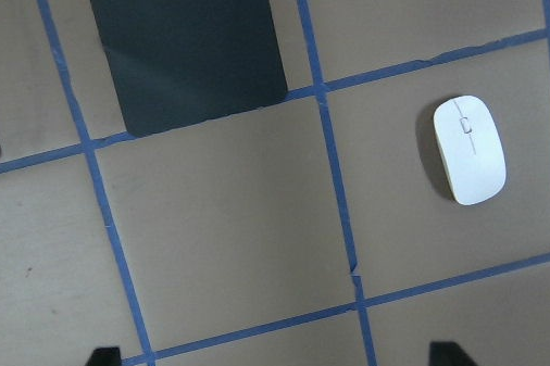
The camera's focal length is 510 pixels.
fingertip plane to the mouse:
35 cm
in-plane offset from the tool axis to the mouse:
Right 22 cm, up 5 cm
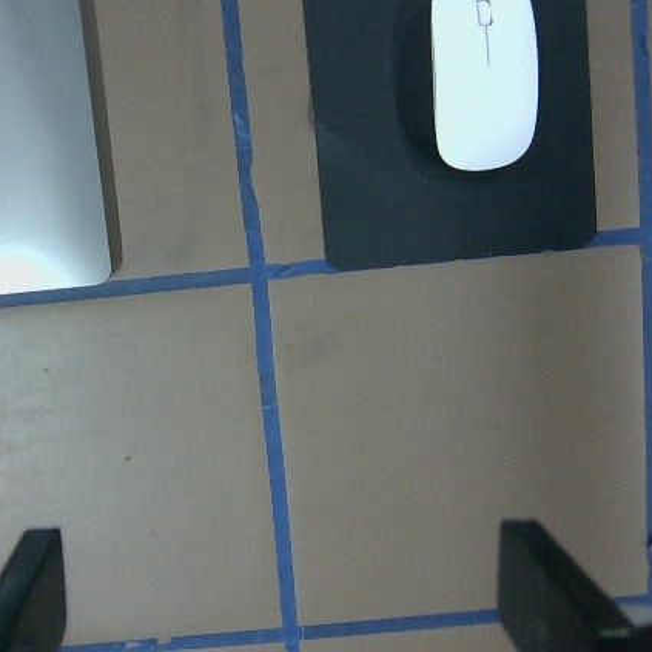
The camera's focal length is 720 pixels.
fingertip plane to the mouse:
26 cm
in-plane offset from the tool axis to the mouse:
Right 13 cm, up 18 cm
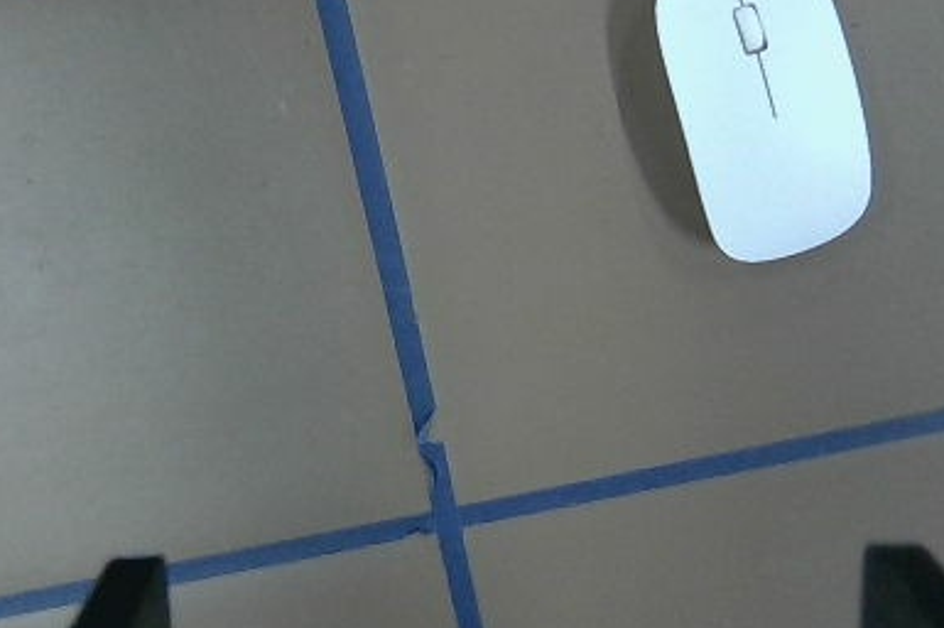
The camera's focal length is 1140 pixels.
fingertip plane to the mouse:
20 cm
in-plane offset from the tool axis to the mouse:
Right 9 cm, up 7 cm
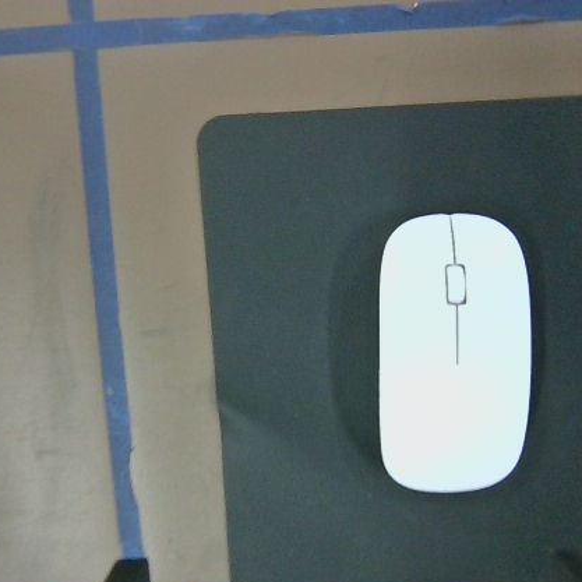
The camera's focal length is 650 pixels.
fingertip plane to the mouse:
9 cm
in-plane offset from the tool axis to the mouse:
Right 5 cm, up 6 cm
